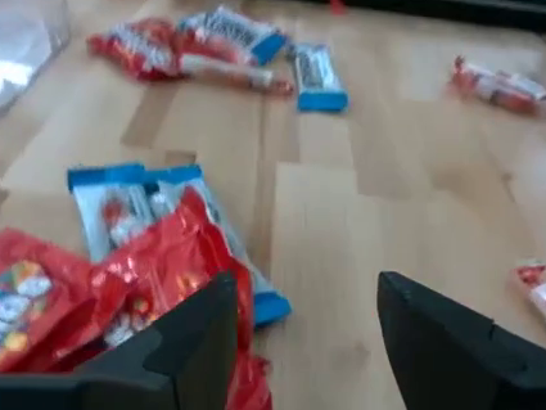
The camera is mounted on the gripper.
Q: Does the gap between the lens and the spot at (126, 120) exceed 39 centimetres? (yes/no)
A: no
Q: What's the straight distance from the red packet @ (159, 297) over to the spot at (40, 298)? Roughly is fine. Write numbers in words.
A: four centimetres
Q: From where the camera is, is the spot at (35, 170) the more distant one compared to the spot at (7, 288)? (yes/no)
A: yes
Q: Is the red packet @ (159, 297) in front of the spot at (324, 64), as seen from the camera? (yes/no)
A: yes
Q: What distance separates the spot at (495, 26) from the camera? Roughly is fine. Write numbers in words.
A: forty-five centimetres
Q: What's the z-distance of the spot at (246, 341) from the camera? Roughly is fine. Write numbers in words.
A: twelve centimetres
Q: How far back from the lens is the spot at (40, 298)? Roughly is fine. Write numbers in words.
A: thirteen centimetres
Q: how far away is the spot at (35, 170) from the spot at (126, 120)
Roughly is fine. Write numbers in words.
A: six centimetres
